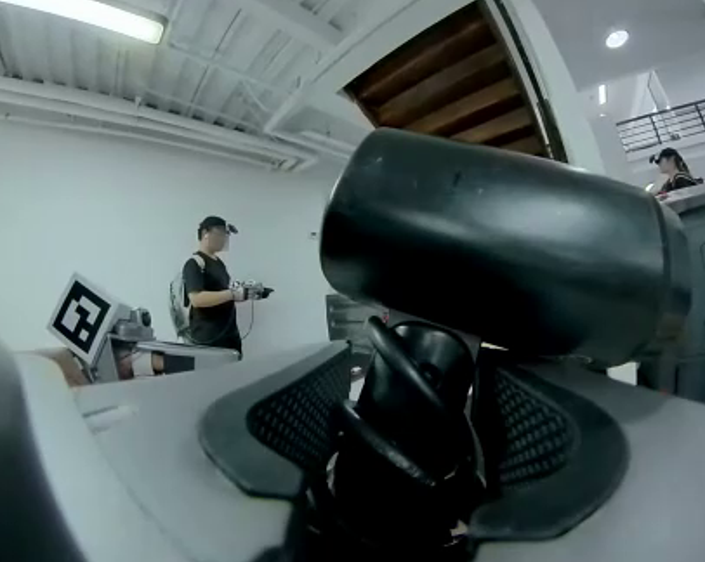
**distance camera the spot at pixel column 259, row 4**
992 millimetres

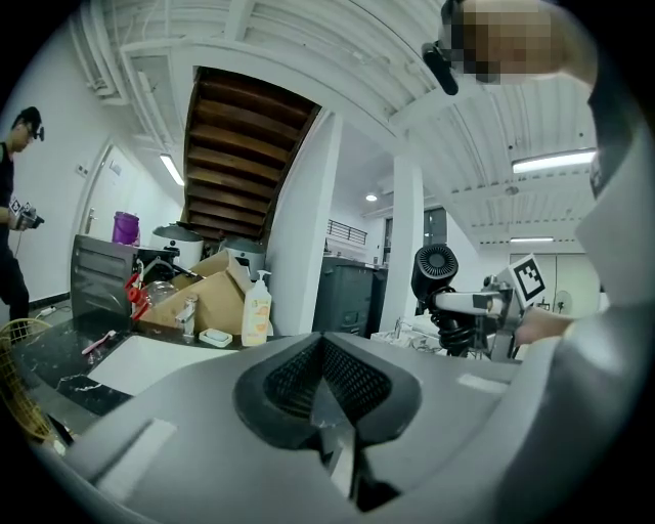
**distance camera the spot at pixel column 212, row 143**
1292 millimetres

